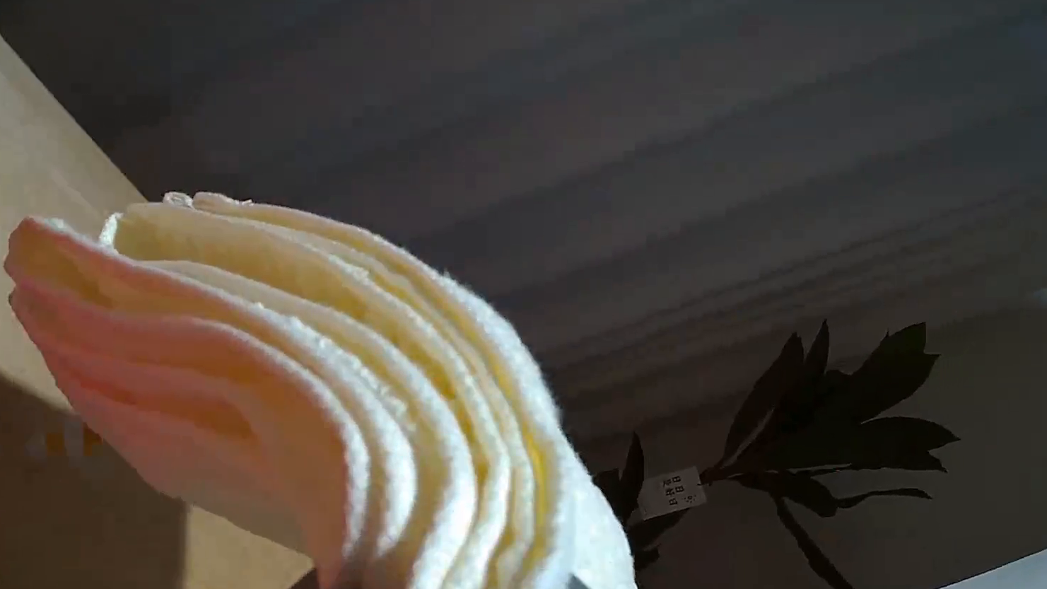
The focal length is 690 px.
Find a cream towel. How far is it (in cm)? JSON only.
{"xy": [298, 380], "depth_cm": 10.7}
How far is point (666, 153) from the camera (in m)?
1.049
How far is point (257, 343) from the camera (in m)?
0.111
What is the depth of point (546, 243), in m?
1.158
